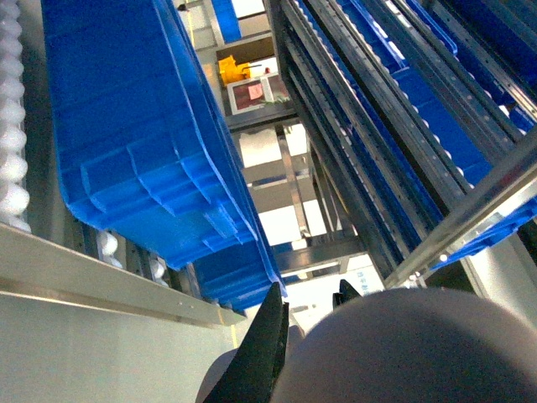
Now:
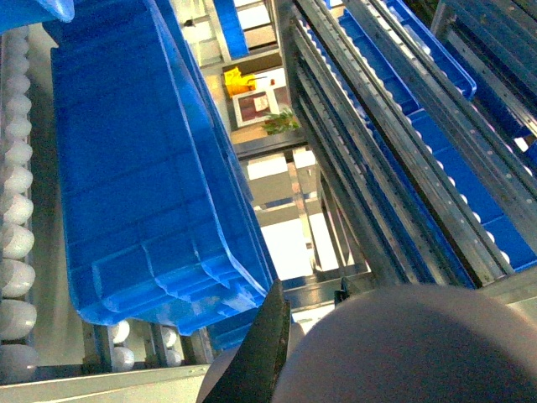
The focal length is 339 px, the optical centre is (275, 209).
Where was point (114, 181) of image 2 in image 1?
[101, 98]
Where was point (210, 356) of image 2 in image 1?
[197, 292]
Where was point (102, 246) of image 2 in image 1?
[90, 151]
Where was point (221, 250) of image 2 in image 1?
[199, 150]
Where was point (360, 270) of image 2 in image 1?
[347, 235]
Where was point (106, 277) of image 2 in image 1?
[93, 176]
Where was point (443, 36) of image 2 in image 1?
[429, 6]
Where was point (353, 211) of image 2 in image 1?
[341, 178]
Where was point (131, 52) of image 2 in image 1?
out of view
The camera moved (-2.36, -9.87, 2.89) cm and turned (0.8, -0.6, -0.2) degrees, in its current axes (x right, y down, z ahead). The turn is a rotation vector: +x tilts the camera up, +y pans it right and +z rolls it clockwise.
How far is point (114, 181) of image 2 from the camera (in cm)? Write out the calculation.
Same point in image 1: (101, 98)
Lens distortion: small
Corrected for the turn = (101, 98) rotated by (-0.8, 0.6, 0.2) degrees = (107, 103)
Parallax in y = 103 - 181 = -78 px
Pixels from centre = 103 - 209 = -106 px
Depth = (focal length × move down - pixels from centre × move ahead) / parallax = (339 × (-9.87) - (-106) × 2.89) / (-78) = (-3345.93 - (-306.34)) / (-78) = -3039.59 / (-78) = 39.0 cm
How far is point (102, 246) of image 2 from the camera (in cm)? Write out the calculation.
Same point in image 1: (90, 151)
Lens distortion: small
Corrected for the turn = (90, 151) rotated by (-0.8, 0.6, 0.2) degrees = (95, 156)
Parallax in y = 156 - 246 = -90 px
Pixels from centre = 156 - 209 = -53 px
Depth = (focal length × move down - pixels from centre × move ahead) / parallax = (339 × (-9.87) - (-53) × 2.89) / (-90) = (-3345.93 - (-153.17)) / (-90) = -3192.76 / (-90) = 35.5 cm
